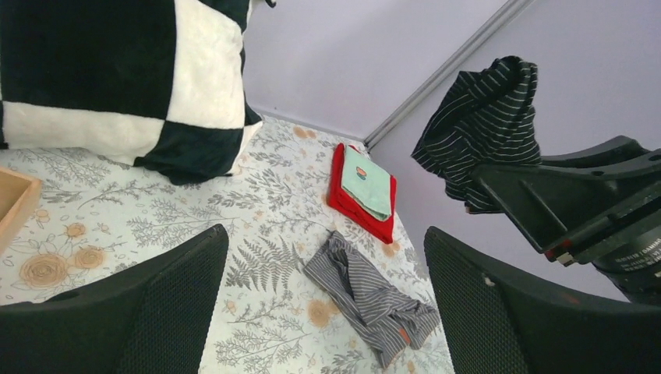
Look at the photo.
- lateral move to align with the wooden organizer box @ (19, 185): 33.0 cm to the left
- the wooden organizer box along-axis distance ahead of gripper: 14.9 cm
